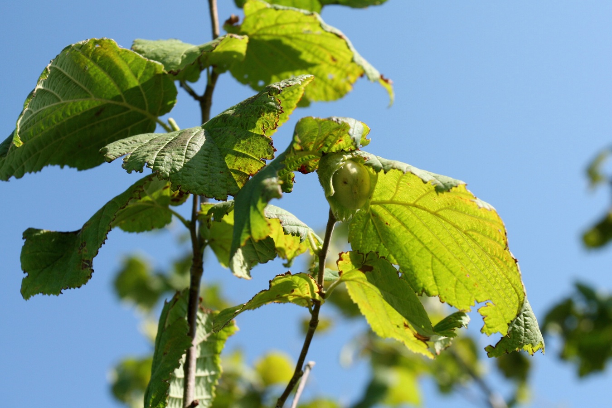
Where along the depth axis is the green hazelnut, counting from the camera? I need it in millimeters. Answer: 286 mm.
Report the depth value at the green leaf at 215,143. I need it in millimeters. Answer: 310 mm.
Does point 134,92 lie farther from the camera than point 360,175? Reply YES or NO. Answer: YES.
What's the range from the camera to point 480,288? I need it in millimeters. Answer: 317 mm.
